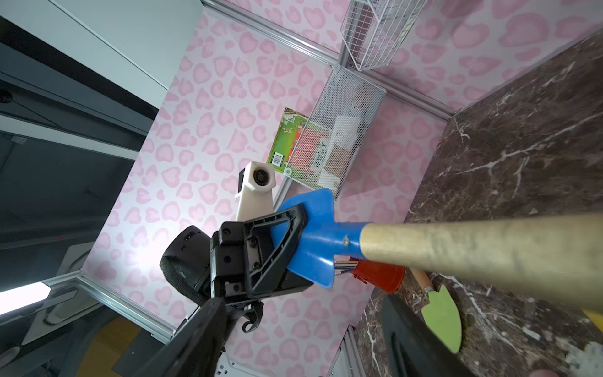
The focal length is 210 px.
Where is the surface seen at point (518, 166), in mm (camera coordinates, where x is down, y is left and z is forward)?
(-35, -367, 352)

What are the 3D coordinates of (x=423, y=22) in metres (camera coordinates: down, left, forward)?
(-0.360, -0.289, 0.489)

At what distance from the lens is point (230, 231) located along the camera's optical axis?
208 mm

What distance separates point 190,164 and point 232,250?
652 mm

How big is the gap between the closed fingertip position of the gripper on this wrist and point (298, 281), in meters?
0.11

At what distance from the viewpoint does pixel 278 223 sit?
0.625ft

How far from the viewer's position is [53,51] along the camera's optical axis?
4.584ft

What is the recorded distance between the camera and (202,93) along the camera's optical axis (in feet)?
2.50

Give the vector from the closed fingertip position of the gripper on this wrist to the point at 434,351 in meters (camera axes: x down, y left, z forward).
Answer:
(-0.004, -0.041, -0.031)

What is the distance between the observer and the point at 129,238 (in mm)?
754

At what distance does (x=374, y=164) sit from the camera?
2.381 feet

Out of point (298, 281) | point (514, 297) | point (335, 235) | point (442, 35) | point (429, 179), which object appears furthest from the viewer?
point (429, 179)

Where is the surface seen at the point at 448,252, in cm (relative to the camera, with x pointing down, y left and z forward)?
(2.0, -5.2, 7.3)

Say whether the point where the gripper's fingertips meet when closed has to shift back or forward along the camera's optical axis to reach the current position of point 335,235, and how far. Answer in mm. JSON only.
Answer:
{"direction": "forward", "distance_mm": 33}

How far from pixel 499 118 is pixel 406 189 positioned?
30.8 centimetres

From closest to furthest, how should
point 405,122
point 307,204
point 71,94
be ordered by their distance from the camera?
point 307,204 < point 405,122 < point 71,94

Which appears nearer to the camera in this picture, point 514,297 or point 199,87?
point 514,297

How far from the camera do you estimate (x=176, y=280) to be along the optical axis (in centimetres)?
26.1

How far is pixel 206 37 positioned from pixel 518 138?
0.94 meters

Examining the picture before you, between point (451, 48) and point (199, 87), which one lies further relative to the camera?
point (199, 87)

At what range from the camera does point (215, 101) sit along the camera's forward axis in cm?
75.9

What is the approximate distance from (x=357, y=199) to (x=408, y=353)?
0.67 m

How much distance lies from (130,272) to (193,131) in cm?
51.7

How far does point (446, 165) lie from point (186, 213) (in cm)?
82.9

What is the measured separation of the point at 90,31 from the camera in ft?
4.22

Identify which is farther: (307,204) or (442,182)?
(442,182)

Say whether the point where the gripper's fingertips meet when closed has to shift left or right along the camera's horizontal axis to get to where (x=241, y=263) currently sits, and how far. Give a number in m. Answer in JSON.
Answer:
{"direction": "left", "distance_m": 0.056}
